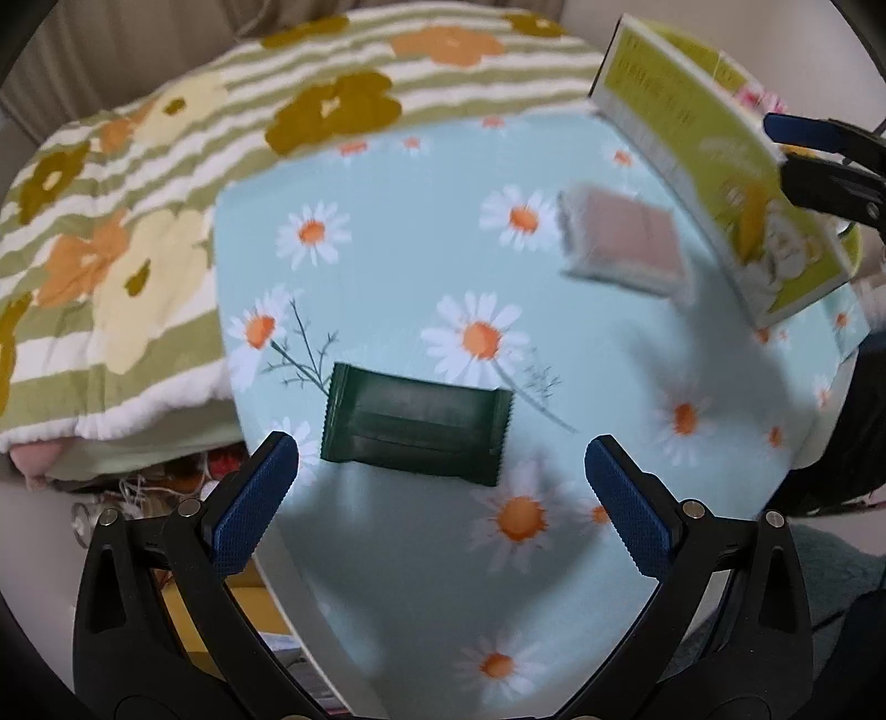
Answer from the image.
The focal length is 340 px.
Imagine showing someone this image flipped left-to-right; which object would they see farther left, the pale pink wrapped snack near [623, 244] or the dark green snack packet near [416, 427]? The pale pink wrapped snack
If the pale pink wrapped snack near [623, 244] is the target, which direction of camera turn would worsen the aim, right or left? Left
